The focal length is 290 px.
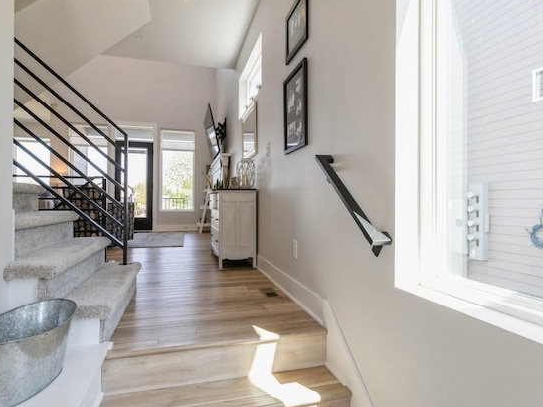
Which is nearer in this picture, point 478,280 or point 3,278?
point 478,280

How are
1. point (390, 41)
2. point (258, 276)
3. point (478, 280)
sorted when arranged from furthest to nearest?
point (258, 276) → point (390, 41) → point (478, 280)

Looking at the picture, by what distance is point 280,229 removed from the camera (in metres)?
2.48

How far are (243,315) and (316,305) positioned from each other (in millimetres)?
451

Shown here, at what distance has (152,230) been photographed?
6.91m

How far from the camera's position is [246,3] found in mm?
3194

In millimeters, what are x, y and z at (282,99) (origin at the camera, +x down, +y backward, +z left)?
(-852, -2438, -86)

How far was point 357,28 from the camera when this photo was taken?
141 cm

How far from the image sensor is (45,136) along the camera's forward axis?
21.6 feet

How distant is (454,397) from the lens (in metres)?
0.86

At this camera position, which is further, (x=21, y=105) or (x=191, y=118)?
(x=191, y=118)

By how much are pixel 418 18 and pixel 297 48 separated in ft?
3.55

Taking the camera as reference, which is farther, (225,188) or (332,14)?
(225,188)

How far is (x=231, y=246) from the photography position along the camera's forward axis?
3086 mm

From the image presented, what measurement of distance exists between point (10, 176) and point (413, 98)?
1.76 m

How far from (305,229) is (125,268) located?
133 centimetres

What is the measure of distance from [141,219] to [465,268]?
277 inches

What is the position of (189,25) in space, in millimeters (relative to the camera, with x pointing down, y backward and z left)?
(-2091, -3486, 979)

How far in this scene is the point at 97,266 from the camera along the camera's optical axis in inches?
78.9

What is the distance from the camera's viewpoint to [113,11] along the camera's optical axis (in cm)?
261

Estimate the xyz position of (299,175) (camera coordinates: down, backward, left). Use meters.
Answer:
(-0.19, -2.10, -0.20)

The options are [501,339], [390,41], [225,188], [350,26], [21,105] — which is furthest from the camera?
[225,188]

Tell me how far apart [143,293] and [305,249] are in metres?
1.29
